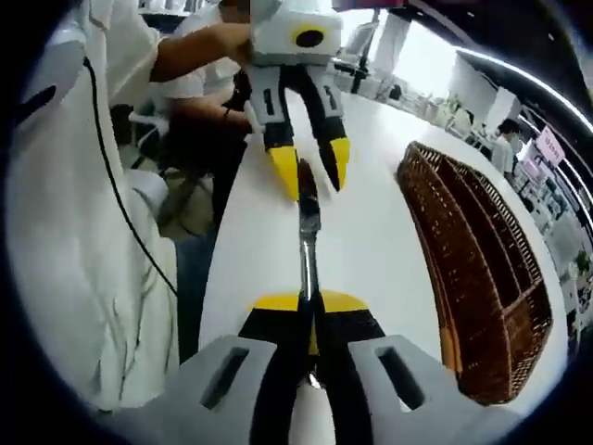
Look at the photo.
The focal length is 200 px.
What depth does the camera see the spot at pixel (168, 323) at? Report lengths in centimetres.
18.7 cm

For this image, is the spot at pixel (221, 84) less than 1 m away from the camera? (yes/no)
yes

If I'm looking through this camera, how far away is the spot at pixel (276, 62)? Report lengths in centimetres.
13.9 cm

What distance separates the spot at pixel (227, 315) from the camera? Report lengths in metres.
0.103 m

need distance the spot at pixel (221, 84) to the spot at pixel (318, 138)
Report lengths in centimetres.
66.6 cm

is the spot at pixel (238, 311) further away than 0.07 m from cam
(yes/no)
yes

